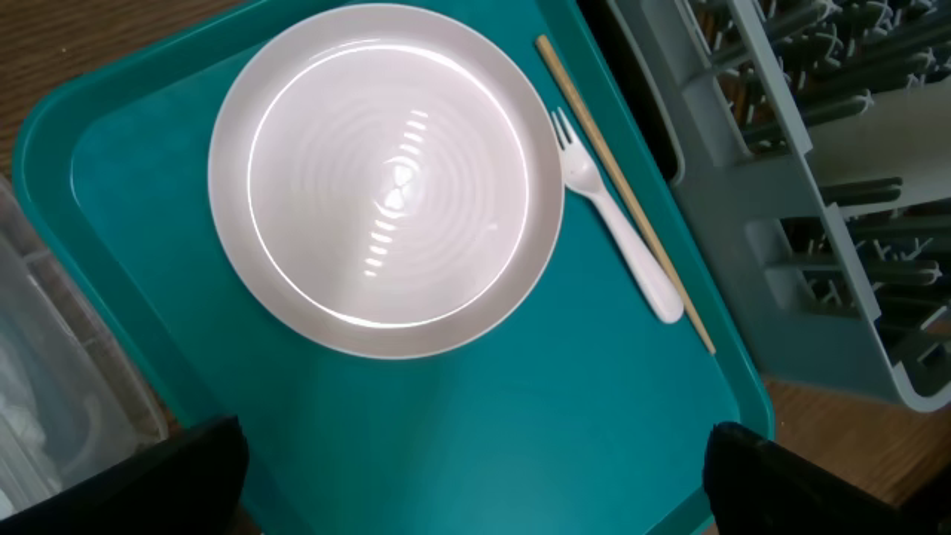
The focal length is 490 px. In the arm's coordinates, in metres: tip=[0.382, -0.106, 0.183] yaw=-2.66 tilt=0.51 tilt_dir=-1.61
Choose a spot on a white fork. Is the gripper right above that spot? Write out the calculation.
White fork: pixel (580, 170)
Spot straight below the gripper: (387, 323)
Gap right in the image ≈ 0.115 m
Gap up in the image ≈ 0.091 m
Image right, in the arm's axes = (cos(yaw), sin(yaw)) = (cos(-2.66), sin(-2.66)) = (-0.886, -0.463)
Image up, in the arm's axes = (-sin(yaw), cos(yaw)) = (0.463, -0.886)
Move = gap right × image right + gap up × image up = 0.115 × (-0.886, -0.463) + 0.091 × (0.463, -0.886) = (-0.060, -0.134) m
Target = tip + move = (0.382, -0.106) + (-0.060, -0.134) = (0.322, -0.240) m
Length of the move = √((-0.060)² + (-0.134)²) = 0.147 m
Lined up (within 0.02 m)? 0.147 ≥ 0.02, so no
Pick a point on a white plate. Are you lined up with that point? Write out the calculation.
White plate: pixel (388, 192)
Spot straight below the gripper: (387, 323)
Gap right in the image ≈ 0.000 m
Gap up in the image ≈ 0.072 m
Image right, in the arm's axes = (cos(yaw), sin(yaw)) = (cos(-2.66), sin(-2.66)) = (-0.886, -0.463)
Image up, in the arm's axes = (-sin(yaw), cos(yaw)) = (0.463, -0.886)
Move = gap right × image right + gap up × image up = 0.000 × (-0.886, -0.463) + 0.072 × (0.463, -0.886) = (0.033, -0.064) m
Target = tip + move = (0.382, -0.106) + (0.033, -0.064) = (0.415, -0.170) m
Length of the move = √(0.033² + (-0.064)²) = 0.072 m
Lined up (within 0.02 m)? 0.072 ≥ 0.02, so no
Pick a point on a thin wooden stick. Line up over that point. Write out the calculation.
Thin wooden stick: pixel (543, 43)
Spot straight below the gripper: (387, 323)
Gap right in the image ≈ 0.091 m
Gap up in the image ≈ 0.166 m
Image right, in the arm's axes = (cos(yaw), sin(yaw)) = (cos(-2.66), sin(-2.66)) = (-0.886, -0.463)
Image up, in the arm's axes = (-sin(yaw), cos(yaw)) = (0.463, -0.886)
Move = gap right × image right + gap up × image up = 0.091 × (-0.886, -0.463) + 0.166 × (0.463, -0.886) = (-0.004, -0.189) m
Target = tip + move = (0.382, -0.106) + (-0.004, -0.189) = (0.378, -0.295) m
Length of the move = √((-0.004)² + (-0.189)²) = 0.189 m
Lined up before moving (within 0.02 m)? 0.189 ≥ 0.02, so no
